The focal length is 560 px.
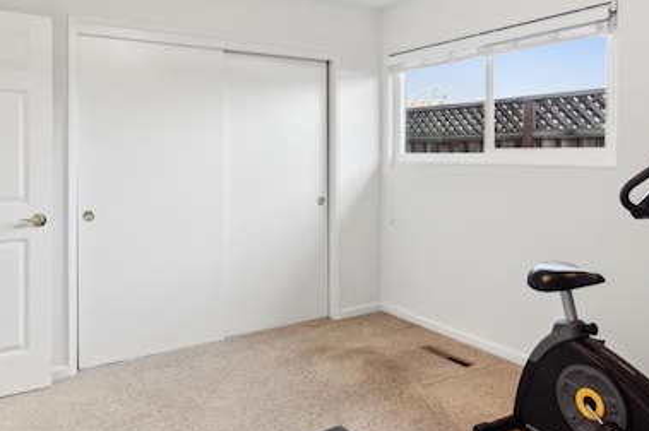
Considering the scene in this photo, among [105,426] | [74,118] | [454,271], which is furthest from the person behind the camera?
[454,271]

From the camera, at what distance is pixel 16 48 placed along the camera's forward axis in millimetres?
2814

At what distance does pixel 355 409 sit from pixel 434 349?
1.00m

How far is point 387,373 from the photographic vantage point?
3274 mm

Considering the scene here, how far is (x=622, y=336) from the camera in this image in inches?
114

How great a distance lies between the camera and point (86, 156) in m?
3.24

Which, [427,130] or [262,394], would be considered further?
[427,130]

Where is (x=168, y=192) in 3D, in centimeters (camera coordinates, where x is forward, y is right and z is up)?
(354, -100, 15)

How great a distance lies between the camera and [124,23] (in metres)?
3.24

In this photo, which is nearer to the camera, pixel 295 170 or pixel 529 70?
pixel 529 70

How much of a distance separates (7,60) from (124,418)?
189 centimetres

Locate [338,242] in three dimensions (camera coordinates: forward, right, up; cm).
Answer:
(429, 10, -19)

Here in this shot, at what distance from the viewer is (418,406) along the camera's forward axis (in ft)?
9.45

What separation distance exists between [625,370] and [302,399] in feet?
4.95

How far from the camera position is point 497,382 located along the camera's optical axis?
10.4ft

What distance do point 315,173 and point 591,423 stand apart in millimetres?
2495

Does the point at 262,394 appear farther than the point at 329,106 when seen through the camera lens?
No

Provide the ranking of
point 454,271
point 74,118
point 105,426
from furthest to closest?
point 454,271, point 74,118, point 105,426

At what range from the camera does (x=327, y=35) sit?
13.3 feet

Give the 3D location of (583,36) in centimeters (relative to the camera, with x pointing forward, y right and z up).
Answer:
(296, 139, 96)

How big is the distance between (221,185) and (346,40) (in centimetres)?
147

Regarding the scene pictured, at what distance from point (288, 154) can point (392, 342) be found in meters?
1.50

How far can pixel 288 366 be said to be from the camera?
11.1 feet
